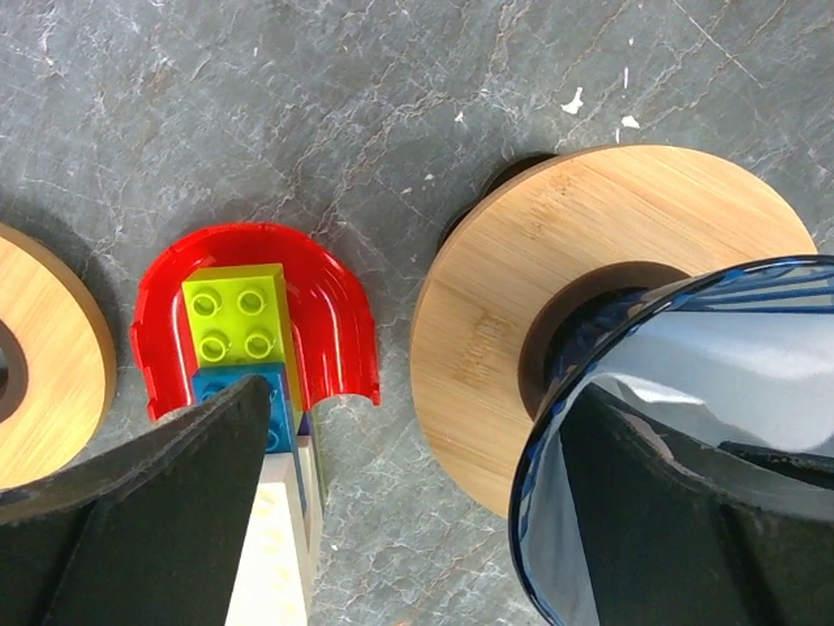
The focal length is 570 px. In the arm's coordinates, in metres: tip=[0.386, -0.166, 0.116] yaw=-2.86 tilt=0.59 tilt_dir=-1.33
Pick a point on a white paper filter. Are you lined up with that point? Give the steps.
White paper filter: pixel (756, 385)
Spot straight below the gripper: (410, 373)
Error right in the picture ≈ 0.077 m
Error up in the picture ≈ 0.009 m, after correcting for the viewing angle (in raw pixels, the point is below the landing spot)
Picture right, in the arm's axes = (cos(yaw), sin(yaw)) = (cos(-2.86), sin(-2.86)) = (-0.961, -0.278)
Picture up, in the arm's axes = (-sin(yaw), cos(yaw)) = (0.278, -0.961)
Move = error right * picture right + error up * picture up = 0.077 * (-0.961, -0.278) + 0.009 * (0.278, -0.961) = (-0.071, -0.030) m
Target = tip + move = (0.386, -0.166) + (-0.071, -0.030) = (0.315, -0.196) m
Distance to move = sqrt((-0.071)^2 + (-0.030)^2) = 0.077 m
Lined up (within 0.02 m)? 0.077 >= 0.02, so no
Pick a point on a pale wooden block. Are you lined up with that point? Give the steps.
Pale wooden block: pixel (274, 548)
Spot straight below the gripper: (410, 373)
Error right in the picture ≈ -0.048 m
Error up in the picture ≈ -0.073 m
Picture right, in the arm's axes = (cos(yaw), sin(yaw)) = (cos(-2.86), sin(-2.86)) = (-0.961, -0.278)
Picture up, in the arm's axes = (-sin(yaw), cos(yaw)) = (0.278, -0.961)
Move = error right * picture right + error up * picture up = -0.048 * (-0.961, -0.278) + (-0.073) * (0.278, -0.961) = (0.026, 0.083) m
Target = tip + move = (0.386, -0.166) + (0.026, 0.083) = (0.412, -0.083) m
Distance to move = sqrt(0.026^2 + 0.083^2) = 0.087 m
Lined up (within 0.02 m)? 0.087 >= 0.02, so no
